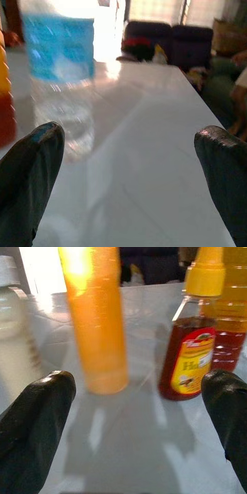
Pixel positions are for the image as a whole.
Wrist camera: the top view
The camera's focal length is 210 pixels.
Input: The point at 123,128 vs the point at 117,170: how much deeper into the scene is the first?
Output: 0.086 metres
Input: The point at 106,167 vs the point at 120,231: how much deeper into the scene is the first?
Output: 0.064 metres
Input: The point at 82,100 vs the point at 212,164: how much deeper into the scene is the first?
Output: 0.112 metres
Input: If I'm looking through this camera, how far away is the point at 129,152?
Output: 0.263 metres
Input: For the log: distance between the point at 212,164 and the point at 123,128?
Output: 0.230 metres
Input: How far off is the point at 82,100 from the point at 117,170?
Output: 0.086 metres
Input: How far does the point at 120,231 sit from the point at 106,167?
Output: 0.076 metres
